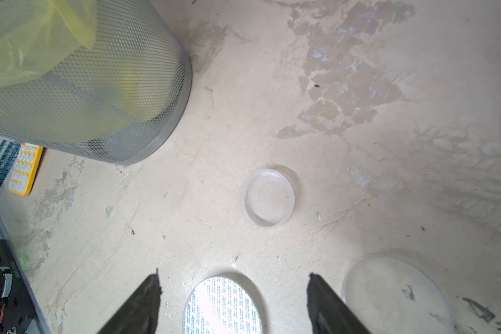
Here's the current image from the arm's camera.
How far should you strafe to line up with the white printed lid @ (224,314) (mm)?
left: 10 millimetres
How far does the hand have to reach forward to get level with the white printed lid @ (224,314)?
A: 41 millimetres B: 24 millimetres C: 116 millimetres D: 69 millimetres
D: 69 millimetres
In the wrist cam, what up/down offset separates the end effector's pointing axis from the white printed lid @ (224,314)?
A: down: 128 millimetres B: up: 128 millimetres
A: down: 128 millimetres
